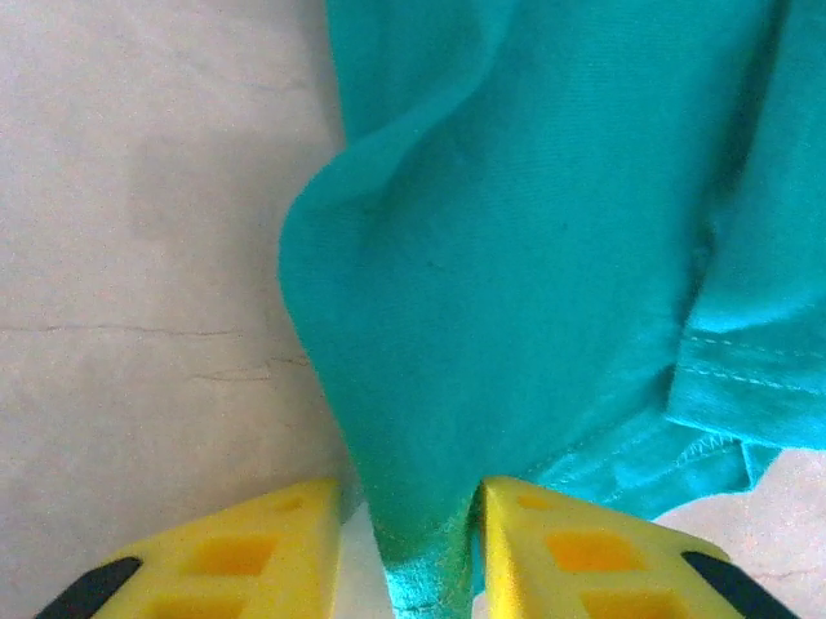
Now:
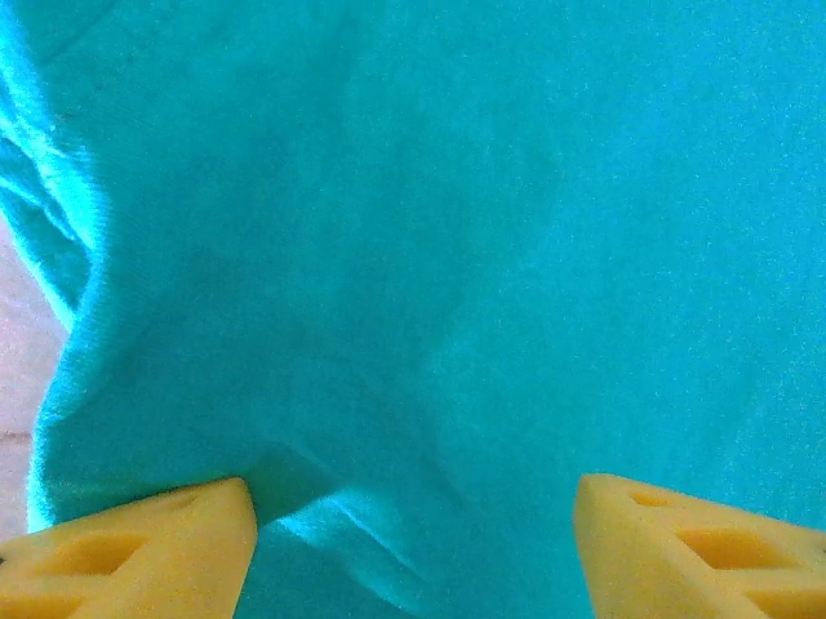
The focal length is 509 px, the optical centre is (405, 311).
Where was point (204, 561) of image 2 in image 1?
on the gripper
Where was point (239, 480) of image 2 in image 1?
on the gripper
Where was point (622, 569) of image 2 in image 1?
on the gripper
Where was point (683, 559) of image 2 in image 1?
on the gripper
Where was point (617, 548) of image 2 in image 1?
on the gripper
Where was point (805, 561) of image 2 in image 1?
on the gripper
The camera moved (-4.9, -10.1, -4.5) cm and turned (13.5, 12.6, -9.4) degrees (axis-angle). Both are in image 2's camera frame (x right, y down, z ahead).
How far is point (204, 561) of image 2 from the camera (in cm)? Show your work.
Same point in image 1: it moves with the camera, so can't triangulate
Depth by eye: about 7.5 cm
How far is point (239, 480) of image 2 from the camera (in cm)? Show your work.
Same point in image 1: it moves with the camera, so can't triangulate
Depth by eye: about 8.8 cm
